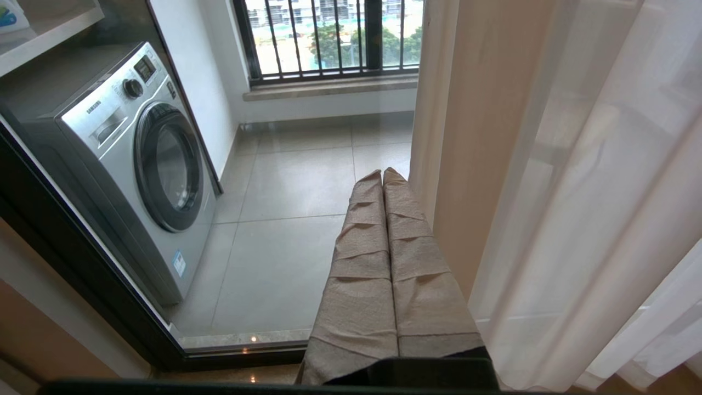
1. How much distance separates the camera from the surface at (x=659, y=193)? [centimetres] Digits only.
48.0
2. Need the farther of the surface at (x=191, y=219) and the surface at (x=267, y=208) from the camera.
surface at (x=267, y=208)
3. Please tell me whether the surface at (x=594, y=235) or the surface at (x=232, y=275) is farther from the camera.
surface at (x=232, y=275)
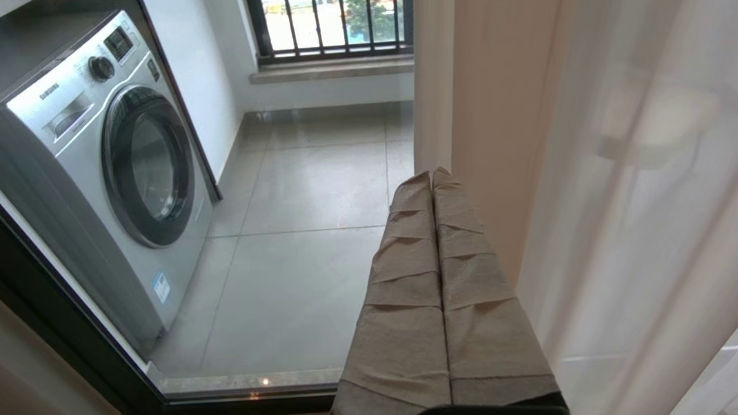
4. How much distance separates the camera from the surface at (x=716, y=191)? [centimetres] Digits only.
45.1
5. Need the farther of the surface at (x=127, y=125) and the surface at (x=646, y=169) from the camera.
surface at (x=127, y=125)
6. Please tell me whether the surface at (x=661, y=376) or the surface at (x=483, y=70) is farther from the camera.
surface at (x=661, y=376)
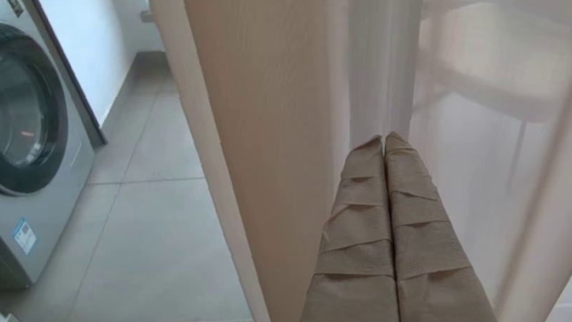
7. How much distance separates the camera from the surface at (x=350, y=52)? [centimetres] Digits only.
36.4
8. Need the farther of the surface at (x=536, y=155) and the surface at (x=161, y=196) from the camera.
surface at (x=161, y=196)
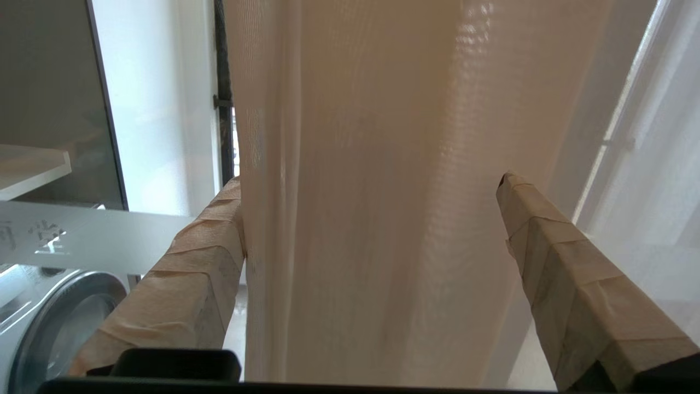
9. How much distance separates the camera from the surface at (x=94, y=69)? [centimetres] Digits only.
105.3
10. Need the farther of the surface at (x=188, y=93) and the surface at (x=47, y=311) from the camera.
surface at (x=188, y=93)
